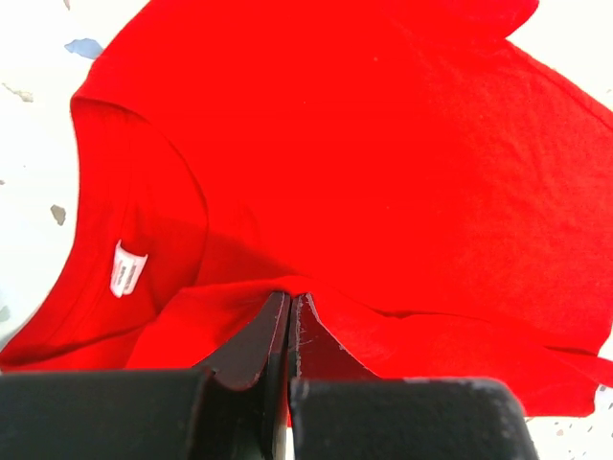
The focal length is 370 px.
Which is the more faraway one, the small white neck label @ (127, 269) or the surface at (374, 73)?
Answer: The surface at (374, 73)
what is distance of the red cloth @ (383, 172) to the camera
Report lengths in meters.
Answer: 0.292 m
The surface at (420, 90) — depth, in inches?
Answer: 11.4 in
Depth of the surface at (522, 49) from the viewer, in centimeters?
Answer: 32.5 cm
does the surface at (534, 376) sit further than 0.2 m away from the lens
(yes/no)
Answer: Yes
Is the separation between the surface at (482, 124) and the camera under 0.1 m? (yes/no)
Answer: No
